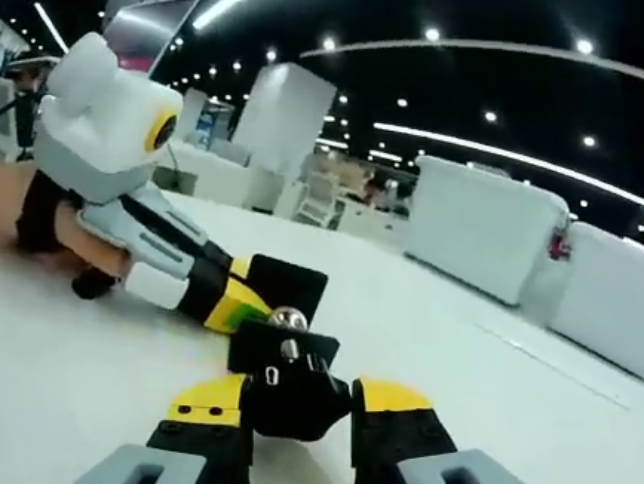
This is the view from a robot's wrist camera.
Of the raised screen seen at <153, 24> and pixel <215, 187>, the one with the larger depth is pixel <215, 187>.
Comparing how far pixel <156, 143> and the knob seen at <290, 385> are from the camera, the nearer is the knob seen at <290, 385>.
Along the camera's viewing axis, pixel <370, 135> is 5084 mm out.
The distance from the camera to pixel <125, 253> comes out to 133 mm.
Looking through the camera, pixel <531, 106> is about 3121 mm away.
The estimated depth of pixel <331, 446> from the camera is 122 mm.
The range from the camera to pixel <306, 367> is 106 mm.
